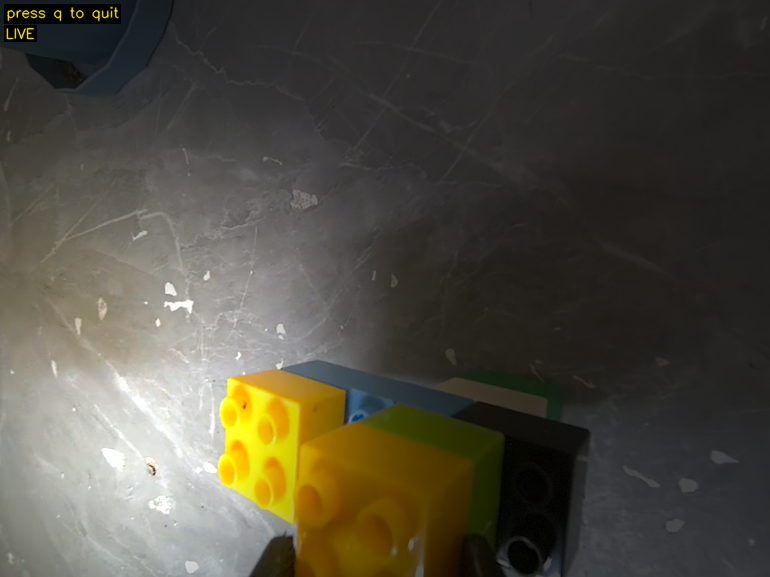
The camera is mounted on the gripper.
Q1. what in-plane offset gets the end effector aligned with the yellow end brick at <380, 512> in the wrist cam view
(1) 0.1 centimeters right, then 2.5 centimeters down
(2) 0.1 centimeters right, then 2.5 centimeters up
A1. (2) 0.1 centimeters right, then 2.5 centimeters up

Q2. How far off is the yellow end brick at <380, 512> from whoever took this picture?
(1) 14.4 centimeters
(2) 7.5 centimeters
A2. (2) 7.5 centimeters

